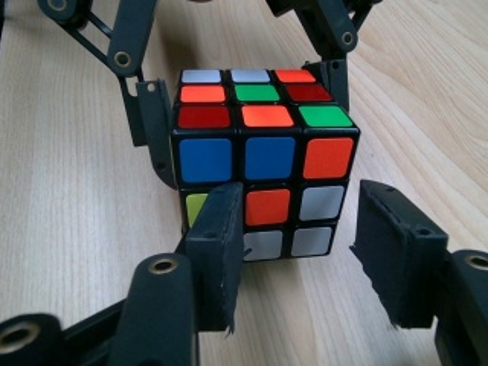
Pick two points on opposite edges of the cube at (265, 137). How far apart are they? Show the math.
Actual span ≈ 6.9 cm
Opposite edges: (265, 70), (265, 260)
Span in pixels = 260 - 70 = 190 px
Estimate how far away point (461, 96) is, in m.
0.240
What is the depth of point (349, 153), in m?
0.089
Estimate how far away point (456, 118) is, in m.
0.225
